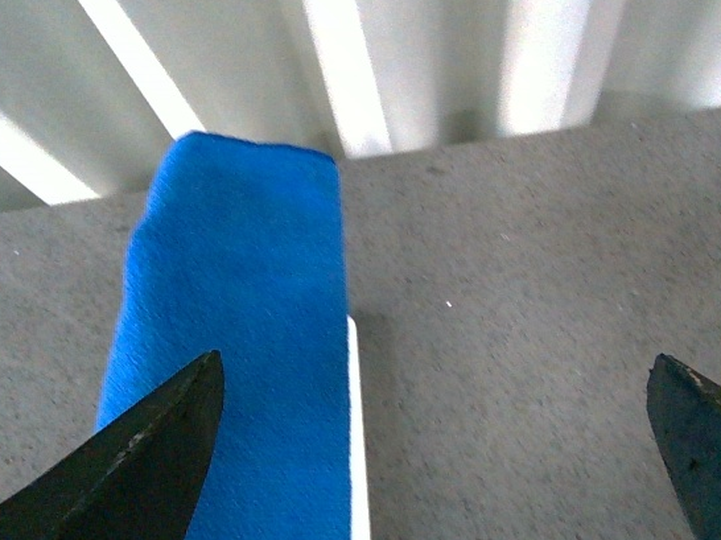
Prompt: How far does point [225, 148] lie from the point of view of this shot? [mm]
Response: The camera is 305 millimeters from point [225, 148].

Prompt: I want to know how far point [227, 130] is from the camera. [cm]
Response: Estimated at 44.1 centimeters.

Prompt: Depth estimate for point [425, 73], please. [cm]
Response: 40.7 centimeters or so.

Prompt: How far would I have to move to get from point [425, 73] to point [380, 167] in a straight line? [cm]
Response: Around 9.6 centimeters, point to point.

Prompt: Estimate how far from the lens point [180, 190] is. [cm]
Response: Looks like 27.5 centimeters.

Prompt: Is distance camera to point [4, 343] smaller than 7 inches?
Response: No

